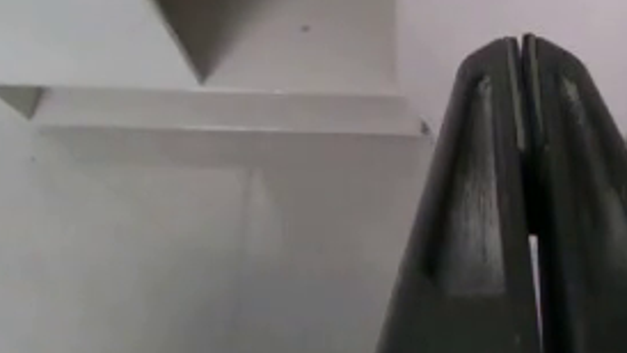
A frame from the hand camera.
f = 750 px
Measured from the camera, the spot at pixel 358,340 is 39 inches away.
Along the camera's viewing axis, the spot at pixel 104,99 is 44 inches out.
Looking through the camera, the spot at pixel 358,338 is about 39 inches away.
The spot at pixel 5,72 lies at roughly 41 inches from the camera.
The vector from the spot at pixel 358,338 to the spot at pixel 5,72 has a length of 22 inches.
The spot at pixel 358,340 lies at a distance from the spot at pixel 104,99 of about 19 inches.
